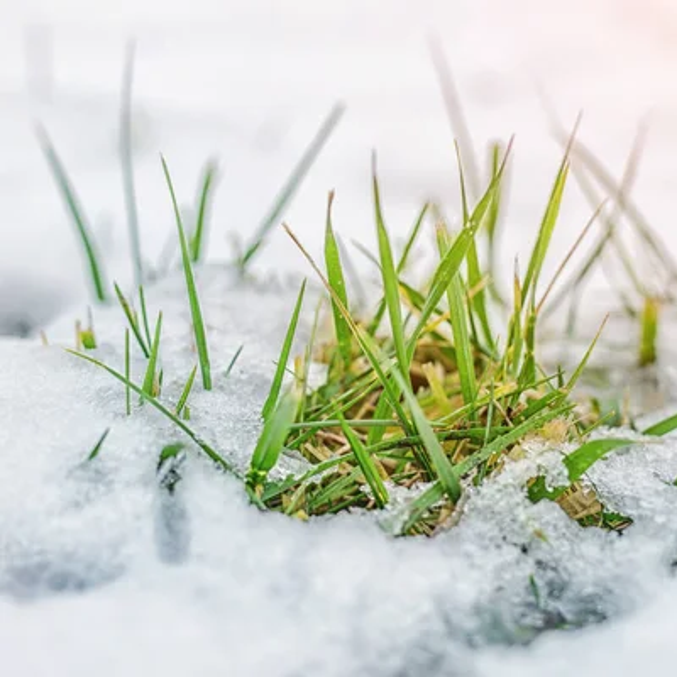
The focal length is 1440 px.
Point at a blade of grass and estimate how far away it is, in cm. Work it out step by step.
Position in the image: (129, 165)
Endpoints: (127, 44), (137, 286)
Apparent size = sqrt((137 - 127)^2 + (286 - 44)^2) = 242 px
Physical size ≈ 7.6 cm
Depth = focal length * physical size / apparent size = 1440 * 7.6 / 242 = 45.2 cm
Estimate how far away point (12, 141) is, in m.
0.57
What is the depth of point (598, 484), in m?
0.36
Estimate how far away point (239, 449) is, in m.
0.36
